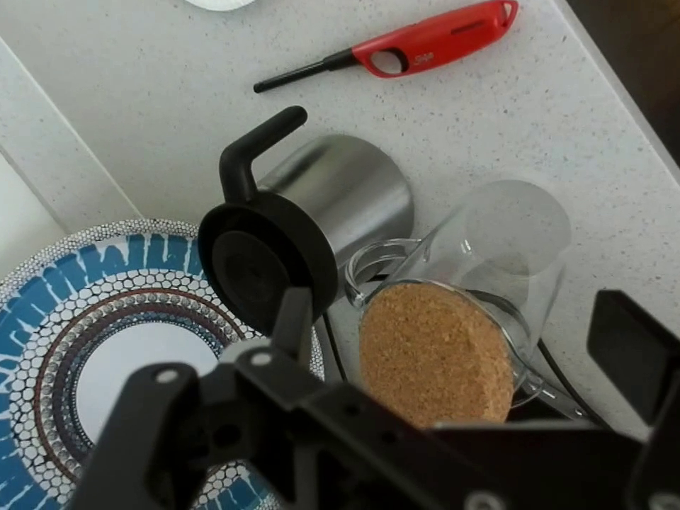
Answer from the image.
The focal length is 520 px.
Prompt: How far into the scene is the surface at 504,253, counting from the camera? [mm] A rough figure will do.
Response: 509

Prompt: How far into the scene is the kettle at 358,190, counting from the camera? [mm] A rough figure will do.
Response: 497

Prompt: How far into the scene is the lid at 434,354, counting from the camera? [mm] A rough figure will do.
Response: 306

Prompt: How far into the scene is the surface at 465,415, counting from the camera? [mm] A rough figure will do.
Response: 295

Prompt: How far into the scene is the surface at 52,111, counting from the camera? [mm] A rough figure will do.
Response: 809

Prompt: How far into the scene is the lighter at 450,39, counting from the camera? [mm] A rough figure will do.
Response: 418

